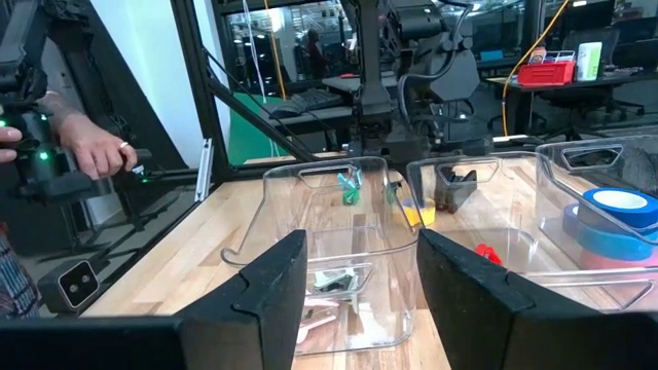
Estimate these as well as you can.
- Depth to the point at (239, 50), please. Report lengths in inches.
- 136.9 inches
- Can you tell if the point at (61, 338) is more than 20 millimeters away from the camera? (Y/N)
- Y
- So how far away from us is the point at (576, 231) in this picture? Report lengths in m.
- 0.362 meters
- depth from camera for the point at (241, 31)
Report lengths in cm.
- 340.3 centimeters
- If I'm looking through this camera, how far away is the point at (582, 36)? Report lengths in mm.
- 2490 millimeters
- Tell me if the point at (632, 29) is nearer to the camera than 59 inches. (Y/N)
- N
